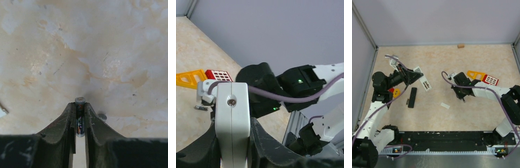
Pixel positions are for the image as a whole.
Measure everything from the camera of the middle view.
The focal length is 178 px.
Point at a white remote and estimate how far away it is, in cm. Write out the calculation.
Position in the image: (233, 111)
Edges: (216, 134), (249, 134)
Size in pixels = 249 - 216 = 33 px
True size ≈ 1.9 cm
Depth = focal length * true size / size in pixels = 178 * 1.9 / 33 = 10.2 cm
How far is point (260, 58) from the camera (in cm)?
87.1
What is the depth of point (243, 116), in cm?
10.0
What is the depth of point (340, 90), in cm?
37.0
